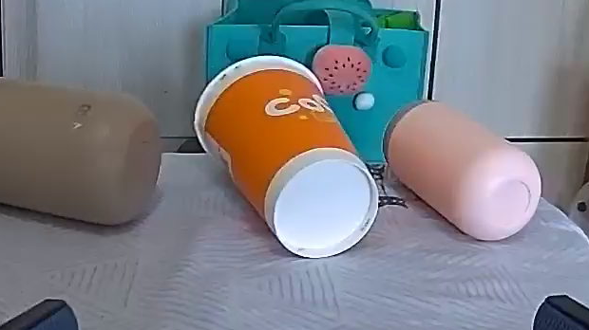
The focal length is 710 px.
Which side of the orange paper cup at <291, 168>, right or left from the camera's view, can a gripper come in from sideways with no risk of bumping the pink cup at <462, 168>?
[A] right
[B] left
B
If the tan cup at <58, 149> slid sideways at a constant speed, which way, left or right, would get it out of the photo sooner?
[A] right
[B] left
B
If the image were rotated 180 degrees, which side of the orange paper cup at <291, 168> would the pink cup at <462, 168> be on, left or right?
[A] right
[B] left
B
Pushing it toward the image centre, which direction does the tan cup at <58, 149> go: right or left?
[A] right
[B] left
A
